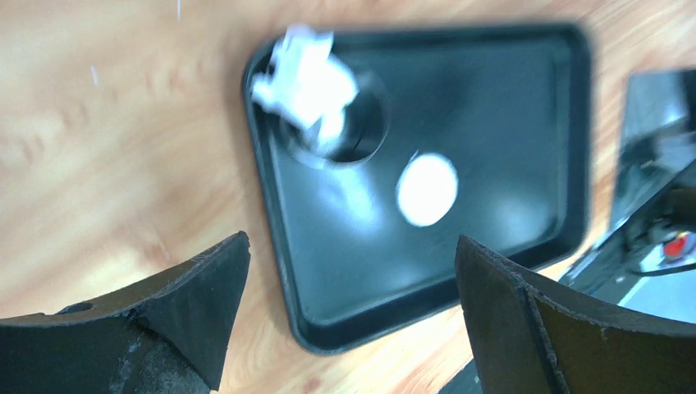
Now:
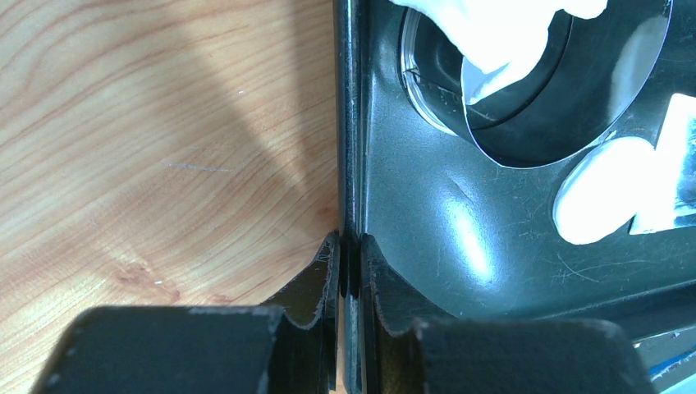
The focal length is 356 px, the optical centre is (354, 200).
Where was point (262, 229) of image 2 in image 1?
[229, 221]
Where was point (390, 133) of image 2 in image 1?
[295, 165]
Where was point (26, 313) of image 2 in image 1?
[88, 277]
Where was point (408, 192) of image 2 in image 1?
[310, 198]
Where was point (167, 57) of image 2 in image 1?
[187, 131]
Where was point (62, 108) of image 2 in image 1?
[136, 154]
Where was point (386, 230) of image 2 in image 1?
[301, 223]
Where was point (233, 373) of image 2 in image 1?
on the gripper
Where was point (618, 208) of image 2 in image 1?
[438, 207]
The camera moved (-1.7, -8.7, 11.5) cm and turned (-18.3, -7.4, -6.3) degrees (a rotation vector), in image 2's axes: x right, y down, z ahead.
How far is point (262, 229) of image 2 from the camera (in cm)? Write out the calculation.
In image 1: (229, 221)
Lens distortion: small
With the camera's turn undone = (229, 221) rotated by (18.3, 7.4, 6.3) degrees = (280, 95)
Parallax in y = 95 − 229 = -134 px
Pixels from centre = 95 − 200 = -105 px
Depth = (focal length × move down − pixels from centre × move ahead) / parallax = (356 × (-8.7) − (-105) × 11.5) / (-134) = (-3097.2 − (-1207.5)) / (-134) = -1889.7 / (-134) = 14.1 cm
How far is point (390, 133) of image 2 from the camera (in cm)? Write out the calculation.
In image 1: (295, 165)
Lens distortion: small
With the camera's turn undone = (295, 165) rotated by (18.3, 7.4, 6.3) degrees = (350, 39)
Parallax in y = 39 − 133 = -94 px
Pixels from centre = 39 − 200 = -161 px
Depth = (focal length × move down − pixels from centre × move ahead) / parallax = (356 × (-8.7) − (-161) × 11.5) / (-94) = (-3097.2 − (-1851.5)) / (-94) = -1245.7 / (-94) = 13.3 cm
